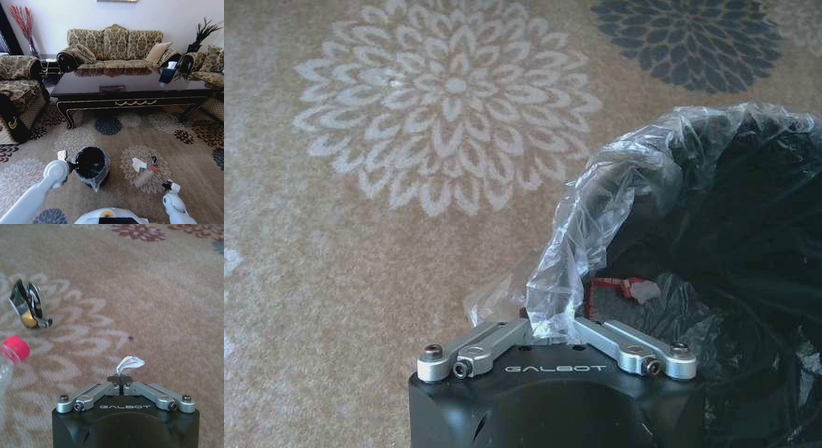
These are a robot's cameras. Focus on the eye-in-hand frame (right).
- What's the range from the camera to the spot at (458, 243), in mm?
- 464 millimeters
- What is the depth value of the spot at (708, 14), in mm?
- 715 millimeters
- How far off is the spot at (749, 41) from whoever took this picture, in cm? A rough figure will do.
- 70 centimeters
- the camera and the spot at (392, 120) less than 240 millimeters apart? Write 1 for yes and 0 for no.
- 0
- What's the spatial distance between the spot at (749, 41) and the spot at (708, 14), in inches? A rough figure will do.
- 4 inches
